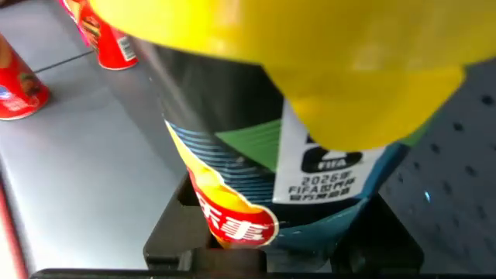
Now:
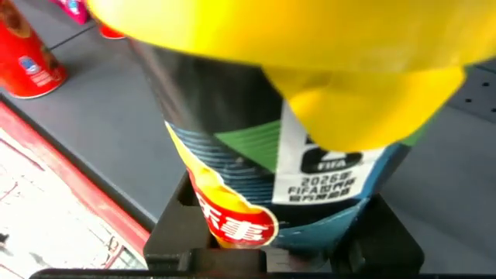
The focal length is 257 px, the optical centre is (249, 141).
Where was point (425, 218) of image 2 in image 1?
out of view
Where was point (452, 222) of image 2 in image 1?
out of view
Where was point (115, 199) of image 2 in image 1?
[19, 264]
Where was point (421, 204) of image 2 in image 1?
out of view
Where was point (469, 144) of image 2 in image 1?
out of view
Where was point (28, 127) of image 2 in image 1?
out of view
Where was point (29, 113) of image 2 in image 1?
out of view
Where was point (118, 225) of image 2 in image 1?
out of view
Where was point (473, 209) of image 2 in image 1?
out of view
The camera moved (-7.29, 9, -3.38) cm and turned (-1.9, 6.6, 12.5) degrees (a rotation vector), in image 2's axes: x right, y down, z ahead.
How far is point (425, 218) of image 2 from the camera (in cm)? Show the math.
In image 1: out of view, so can't triangulate
Estimated depth ≈ 22.8 cm
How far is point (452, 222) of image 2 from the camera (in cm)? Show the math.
In image 1: out of view, so can't triangulate
Estimated depth ≈ 22.6 cm
